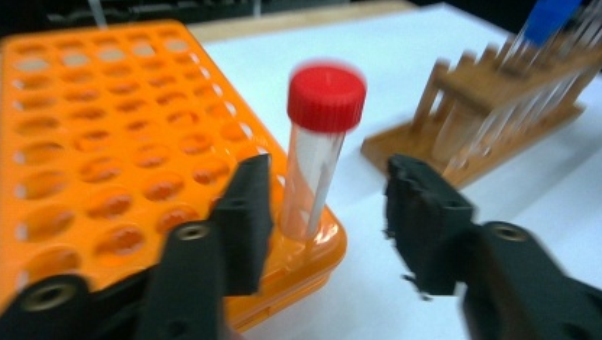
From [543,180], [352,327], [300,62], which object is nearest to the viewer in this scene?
[352,327]

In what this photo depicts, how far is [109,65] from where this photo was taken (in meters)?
0.21

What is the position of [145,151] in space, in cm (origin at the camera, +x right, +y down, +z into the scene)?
(-7.9, -1.0, 15.9)

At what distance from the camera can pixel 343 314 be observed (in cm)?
15.9

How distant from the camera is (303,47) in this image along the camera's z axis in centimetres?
36.5

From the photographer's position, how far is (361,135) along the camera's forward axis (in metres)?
0.26

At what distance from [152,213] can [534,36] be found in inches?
8.30

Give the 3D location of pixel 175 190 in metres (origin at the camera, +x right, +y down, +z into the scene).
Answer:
(-0.058, 0.009, 0.146)

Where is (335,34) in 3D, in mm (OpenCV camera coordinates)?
(44, -175, 402)

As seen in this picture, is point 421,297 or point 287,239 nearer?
point 287,239

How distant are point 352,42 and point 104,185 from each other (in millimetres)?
336

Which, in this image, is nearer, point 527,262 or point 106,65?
point 527,262

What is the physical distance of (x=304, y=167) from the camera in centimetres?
10.1

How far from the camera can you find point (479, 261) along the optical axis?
0.222ft

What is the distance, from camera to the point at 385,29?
432 millimetres

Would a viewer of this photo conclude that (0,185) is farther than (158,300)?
Yes

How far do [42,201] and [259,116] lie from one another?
0.17 meters

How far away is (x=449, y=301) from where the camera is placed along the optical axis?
0.557ft

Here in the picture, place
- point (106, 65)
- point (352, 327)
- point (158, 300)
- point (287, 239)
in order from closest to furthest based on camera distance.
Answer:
point (158, 300) → point (287, 239) → point (352, 327) → point (106, 65)

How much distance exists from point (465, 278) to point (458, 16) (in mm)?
559

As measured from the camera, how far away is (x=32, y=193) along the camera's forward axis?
0.440 feet

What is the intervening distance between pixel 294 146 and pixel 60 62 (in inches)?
8.04

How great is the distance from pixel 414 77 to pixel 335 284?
263 millimetres
